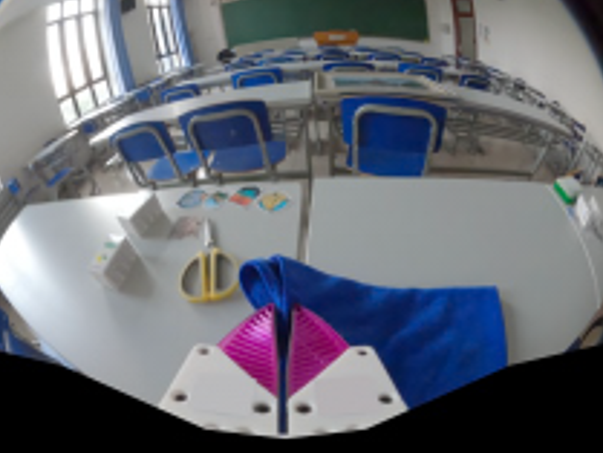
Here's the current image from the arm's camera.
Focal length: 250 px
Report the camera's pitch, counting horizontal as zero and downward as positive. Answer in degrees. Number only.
43
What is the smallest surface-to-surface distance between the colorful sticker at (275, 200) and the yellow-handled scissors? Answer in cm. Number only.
10
